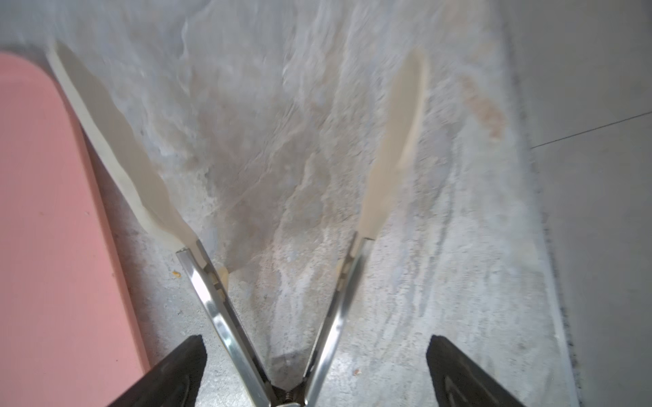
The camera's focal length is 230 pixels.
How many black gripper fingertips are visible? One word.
Two
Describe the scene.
A V-shaped utensil with shiny silver arms and pale, flattened ends lies open on a grey, marble-patterned surface. A flat pink object with a rounded corner is at the left edge, and plain grey panels are at the right. Two black gripper fingertips show at the bottom.
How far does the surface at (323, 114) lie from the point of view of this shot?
roughly 0.165 m
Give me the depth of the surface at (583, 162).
roughly 0.207 m
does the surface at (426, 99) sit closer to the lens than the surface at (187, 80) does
no
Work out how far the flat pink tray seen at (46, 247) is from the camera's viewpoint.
roughly 0.134 m
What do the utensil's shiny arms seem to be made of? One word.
Metal
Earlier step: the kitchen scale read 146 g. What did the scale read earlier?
The scale read 146 g.
